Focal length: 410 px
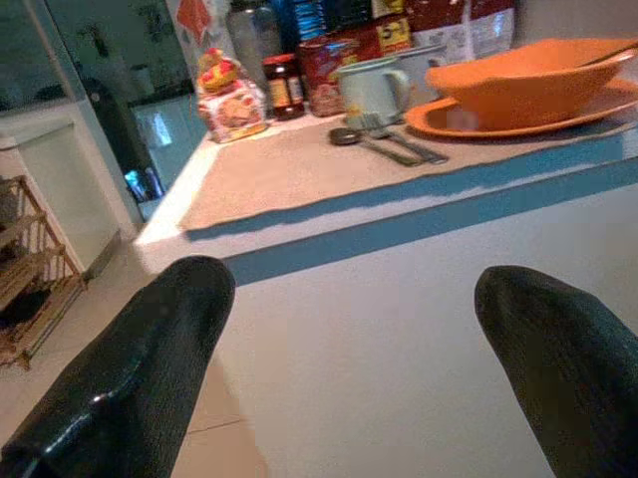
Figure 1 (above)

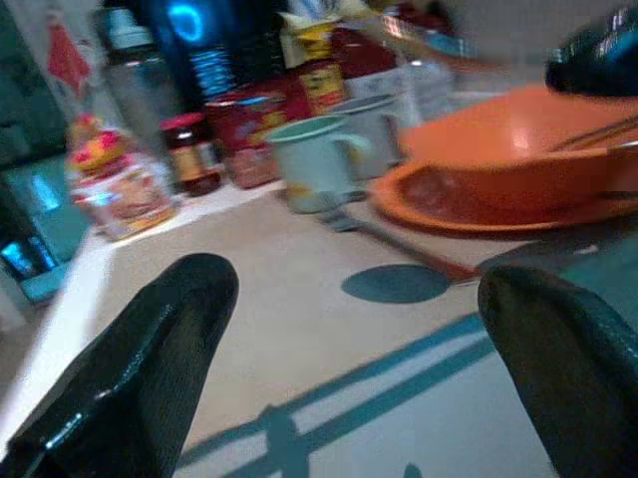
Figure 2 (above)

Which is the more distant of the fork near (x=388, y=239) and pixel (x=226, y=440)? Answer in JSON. {"estimate": "fork near (x=388, y=239)"}
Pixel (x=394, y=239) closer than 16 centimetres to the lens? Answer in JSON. {"estimate": false}
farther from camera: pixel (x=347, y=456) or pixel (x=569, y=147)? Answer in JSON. {"estimate": "pixel (x=569, y=147)"}
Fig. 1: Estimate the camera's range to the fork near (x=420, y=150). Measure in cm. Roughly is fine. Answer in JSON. {"estimate_cm": 39}
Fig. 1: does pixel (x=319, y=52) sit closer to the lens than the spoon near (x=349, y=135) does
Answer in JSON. {"estimate": false}
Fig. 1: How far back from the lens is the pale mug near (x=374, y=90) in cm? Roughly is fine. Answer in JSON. {"estimate_cm": 49}
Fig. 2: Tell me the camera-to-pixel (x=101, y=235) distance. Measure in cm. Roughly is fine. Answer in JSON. {"estimate_cm": 50}
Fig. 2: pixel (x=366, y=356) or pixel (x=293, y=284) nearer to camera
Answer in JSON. {"estimate": "pixel (x=366, y=356)"}
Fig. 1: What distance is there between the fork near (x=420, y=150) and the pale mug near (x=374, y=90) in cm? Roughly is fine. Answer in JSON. {"estimate_cm": 14}
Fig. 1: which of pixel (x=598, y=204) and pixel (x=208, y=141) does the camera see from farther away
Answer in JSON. {"estimate": "pixel (x=208, y=141)"}
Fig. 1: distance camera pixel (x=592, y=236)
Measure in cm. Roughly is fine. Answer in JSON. {"estimate_cm": 40}
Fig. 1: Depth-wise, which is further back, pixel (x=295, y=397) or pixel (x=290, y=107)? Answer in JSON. {"estimate": "pixel (x=290, y=107)"}
